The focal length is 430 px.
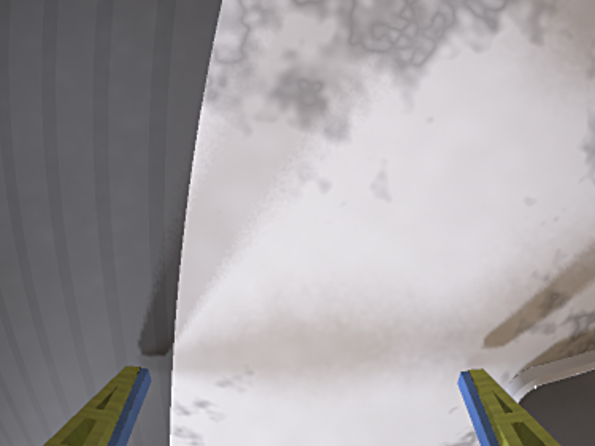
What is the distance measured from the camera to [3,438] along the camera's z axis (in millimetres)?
144

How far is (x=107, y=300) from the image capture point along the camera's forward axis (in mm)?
105

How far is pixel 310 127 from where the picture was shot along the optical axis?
0.085 meters

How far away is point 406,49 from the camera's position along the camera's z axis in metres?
0.077

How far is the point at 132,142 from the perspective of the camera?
0.086 meters

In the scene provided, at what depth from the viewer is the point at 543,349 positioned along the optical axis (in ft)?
0.373

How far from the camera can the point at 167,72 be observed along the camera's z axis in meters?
0.080
